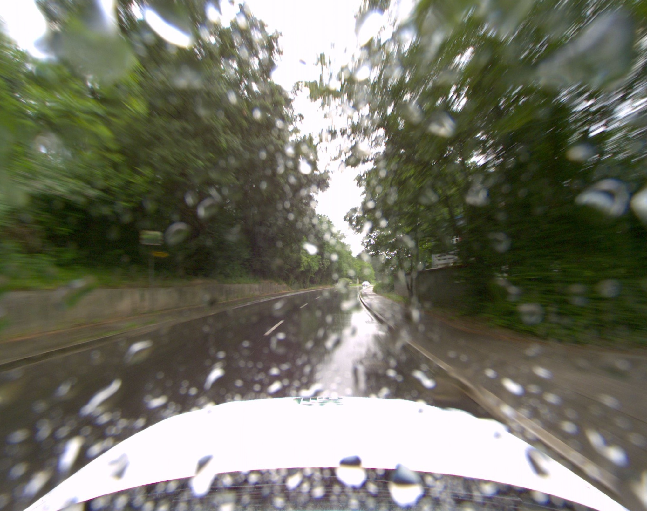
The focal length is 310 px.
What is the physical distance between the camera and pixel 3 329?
269 inches

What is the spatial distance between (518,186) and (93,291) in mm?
12407

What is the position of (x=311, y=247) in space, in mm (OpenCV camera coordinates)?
(-2344, -1388, 59183)

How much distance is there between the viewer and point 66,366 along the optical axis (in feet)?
27.7

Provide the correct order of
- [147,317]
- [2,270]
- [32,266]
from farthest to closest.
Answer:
1. [147,317]
2. [32,266]
3. [2,270]

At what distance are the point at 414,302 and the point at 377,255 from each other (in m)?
3.61

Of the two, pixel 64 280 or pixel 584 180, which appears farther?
pixel 64 280

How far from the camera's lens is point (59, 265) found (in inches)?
386

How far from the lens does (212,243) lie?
18025 millimetres

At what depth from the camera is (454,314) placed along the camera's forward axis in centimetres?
1062

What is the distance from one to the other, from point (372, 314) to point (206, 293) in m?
10.2

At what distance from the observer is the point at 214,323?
19174mm

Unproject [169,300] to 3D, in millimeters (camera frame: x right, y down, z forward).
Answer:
(-7339, 2127, 14241)

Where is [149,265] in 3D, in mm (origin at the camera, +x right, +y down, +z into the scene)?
(-8559, 482, 14876)

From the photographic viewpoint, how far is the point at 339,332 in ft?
29.6

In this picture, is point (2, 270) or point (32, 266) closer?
point (2, 270)

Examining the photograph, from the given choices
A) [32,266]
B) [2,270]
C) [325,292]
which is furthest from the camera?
[325,292]

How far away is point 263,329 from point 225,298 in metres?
12.9

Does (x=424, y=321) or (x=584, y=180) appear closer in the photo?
(x=584, y=180)

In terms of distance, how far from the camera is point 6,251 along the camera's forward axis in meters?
7.28

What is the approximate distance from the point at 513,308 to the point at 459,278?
8.54 ft

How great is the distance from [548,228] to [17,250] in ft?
44.5

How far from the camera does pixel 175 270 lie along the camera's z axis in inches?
691
